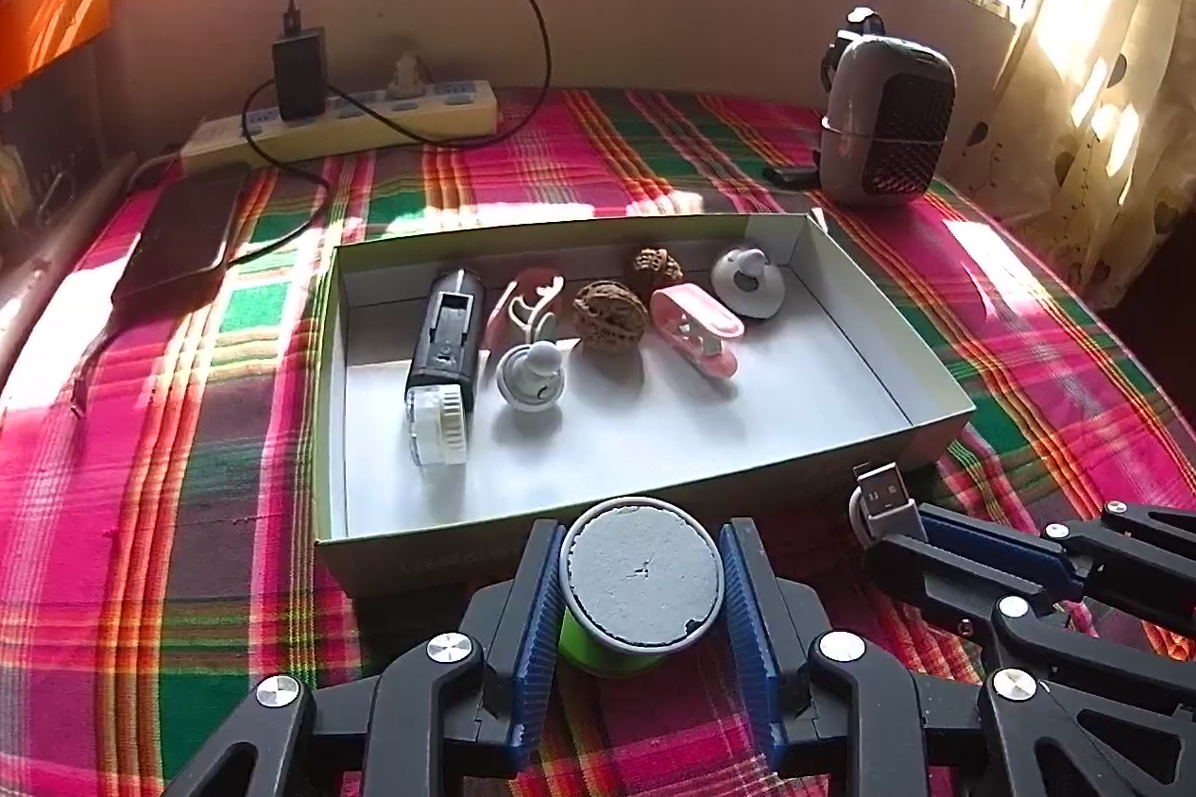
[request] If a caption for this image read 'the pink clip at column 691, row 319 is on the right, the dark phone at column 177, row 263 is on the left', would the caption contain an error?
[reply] no
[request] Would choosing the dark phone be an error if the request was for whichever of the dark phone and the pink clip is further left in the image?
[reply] no
